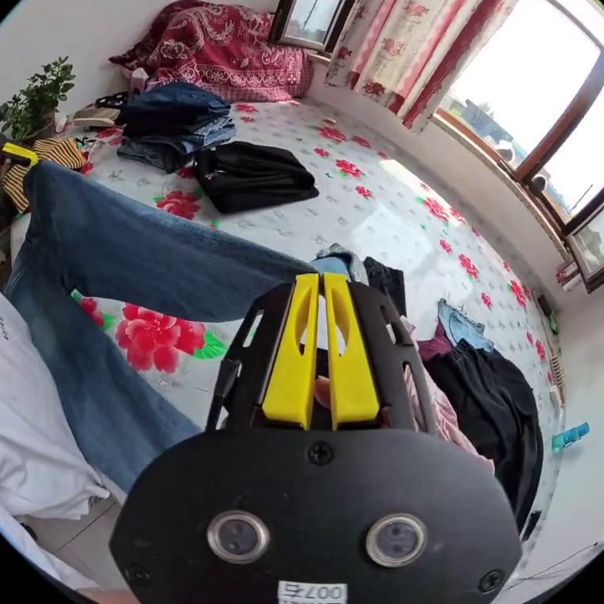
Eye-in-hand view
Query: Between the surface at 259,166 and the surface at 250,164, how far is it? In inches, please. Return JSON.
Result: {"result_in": 1.2}
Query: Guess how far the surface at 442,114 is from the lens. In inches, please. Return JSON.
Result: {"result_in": 36.5}
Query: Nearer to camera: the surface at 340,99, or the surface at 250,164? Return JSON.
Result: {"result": "surface at 250,164"}
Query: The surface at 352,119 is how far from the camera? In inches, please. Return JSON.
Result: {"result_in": 51.7}
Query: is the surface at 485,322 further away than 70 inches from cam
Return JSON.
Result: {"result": false}
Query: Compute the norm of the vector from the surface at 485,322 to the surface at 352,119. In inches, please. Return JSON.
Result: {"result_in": 64.6}
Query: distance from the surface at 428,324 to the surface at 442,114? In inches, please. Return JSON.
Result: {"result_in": 54.1}
